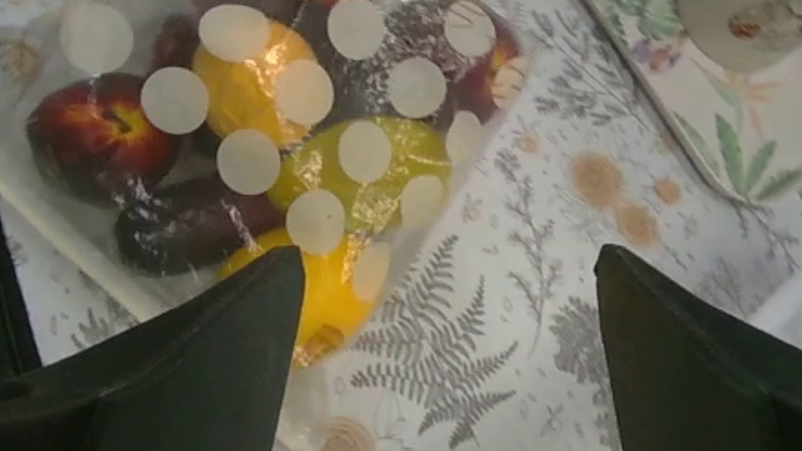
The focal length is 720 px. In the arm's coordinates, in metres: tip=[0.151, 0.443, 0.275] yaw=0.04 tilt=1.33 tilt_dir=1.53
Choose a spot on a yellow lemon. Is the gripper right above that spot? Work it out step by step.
Yellow lemon: pixel (339, 300)
Where the gripper would land: (306, 407)
Error right in the image ≈ 0.004 m
Error up in the image ≈ 0.038 m
Image right, in the arm's axes = (cos(yaw), sin(yaw)) = (cos(0.04), sin(0.04)) = (0.999, 0.040)
Image up, in the arm's axes = (-sin(yaw), cos(yaw)) = (-0.040, 0.999)
Move = error right × image right + error up × image up = 0.004 × (0.999, 0.040) + 0.038 × (-0.040, 0.999) = (0.002, 0.038) m
Goal = tip + move = (0.151, 0.443) + (0.002, 0.038) = (0.153, 0.481) m
Distance to move = √(0.002² + 0.038²) = 0.038 m
Lined up (within 0.02 m)? 0.038 ≥ 0.02, so no
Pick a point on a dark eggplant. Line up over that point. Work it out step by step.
Dark eggplant: pixel (190, 226)
Where the gripper would land: (306, 407)
Error right in the image ≈ -0.065 m
Error up in the image ≈ 0.065 m
Image right, in the arm's axes = (cos(yaw), sin(yaw)) = (cos(0.04), sin(0.04)) = (0.999, 0.040)
Image up, in the arm's axes = (-sin(yaw), cos(yaw)) = (-0.040, 0.999)
Move = error right × image right + error up × image up = -0.065 × (0.999, 0.040) + 0.065 × (-0.040, 0.999) = (-0.068, 0.062) m
Goal = tip + move = (0.151, 0.443) + (-0.068, 0.062) = (0.083, 0.505) m
Distance to move = √((-0.068)² + 0.062²) = 0.092 m
Lined up before the move (within 0.02 m)? 0.092 ≥ 0.02, so no
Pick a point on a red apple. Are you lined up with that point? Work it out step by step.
Red apple: pixel (90, 130)
Where the gripper would land: (306, 407)
Error right in the image ≈ -0.112 m
Error up in the image ≈ 0.101 m
Image right, in the arm's axes = (cos(yaw), sin(yaw)) = (cos(0.04), sin(0.04)) = (0.999, 0.040)
Image up, in the arm's axes = (-sin(yaw), cos(yaw)) = (-0.040, 0.999)
Move = error right × image right + error up × image up = -0.112 × (0.999, 0.040) + 0.101 × (-0.040, 0.999) = (-0.116, 0.096) m
Goal = tip + move = (0.151, 0.443) + (-0.116, 0.096) = (0.035, 0.539) m
Distance to move = √((-0.116)² + 0.096²) = 0.151 m
Lined up (within 0.02 m)? 0.151 ≥ 0.02, so no
